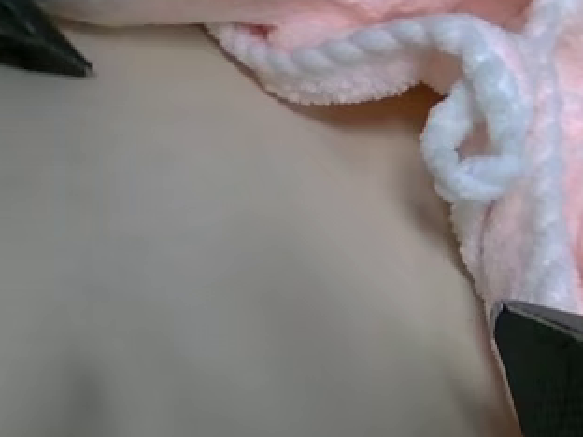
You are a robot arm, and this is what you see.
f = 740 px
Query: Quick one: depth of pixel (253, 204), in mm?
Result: around 190 millimetres
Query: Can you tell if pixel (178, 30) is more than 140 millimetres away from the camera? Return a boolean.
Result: true
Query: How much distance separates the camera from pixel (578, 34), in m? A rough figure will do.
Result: around 0.20 metres
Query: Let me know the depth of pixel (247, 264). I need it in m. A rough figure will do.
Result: around 0.18 metres
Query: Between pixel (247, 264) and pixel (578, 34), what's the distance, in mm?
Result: around 102 millimetres
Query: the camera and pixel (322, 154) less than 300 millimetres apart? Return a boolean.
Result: true
